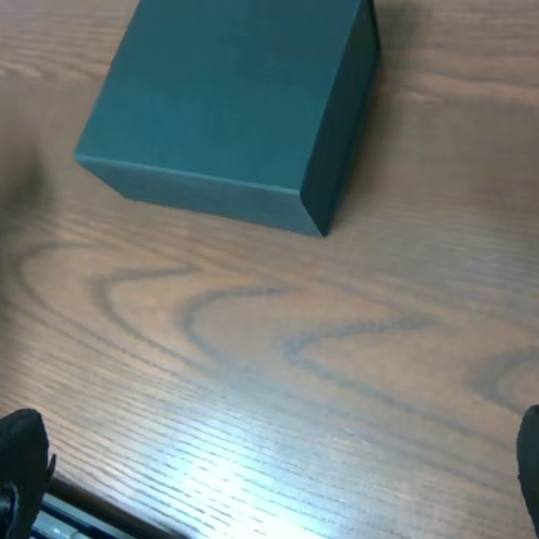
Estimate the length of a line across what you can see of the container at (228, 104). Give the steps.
Actual size ≈ 21.6 cm
Edge pixels: (108, 71), (364, 122)
Size in pixels = √((364 - 108)² + (122 - 71)²) = 261 px
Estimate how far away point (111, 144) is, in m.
0.379
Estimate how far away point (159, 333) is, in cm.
41.3
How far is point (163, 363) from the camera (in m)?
0.404
